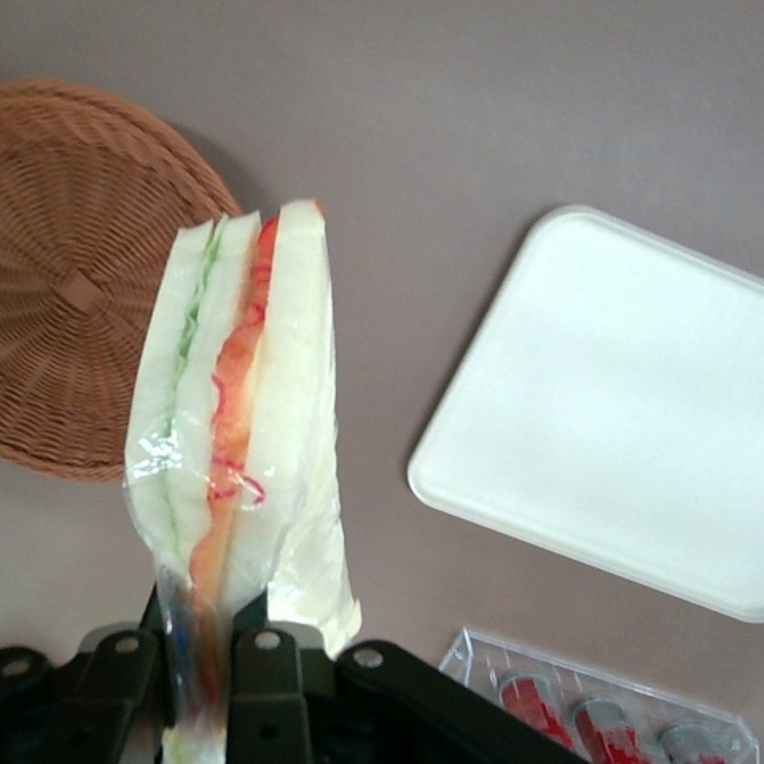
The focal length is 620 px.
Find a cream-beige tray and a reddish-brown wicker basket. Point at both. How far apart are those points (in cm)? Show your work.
Cream-beige tray: pixel (637, 430), depth ≈ 50.6 cm
Reddish-brown wicker basket: pixel (18, 271), depth ≈ 47.9 cm
Offset across the image ≈ 51.3 cm
Depth offset = 50.6 - 47.9 = 2.7 cm
Total distance = √(offset across the image² + depth offset²) = √(51.3² + 2.7²) = 51.4 cm
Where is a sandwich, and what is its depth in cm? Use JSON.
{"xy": [239, 430], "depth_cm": 14.0}
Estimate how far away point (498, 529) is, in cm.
55.3
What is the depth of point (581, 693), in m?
0.62
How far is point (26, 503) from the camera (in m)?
0.59
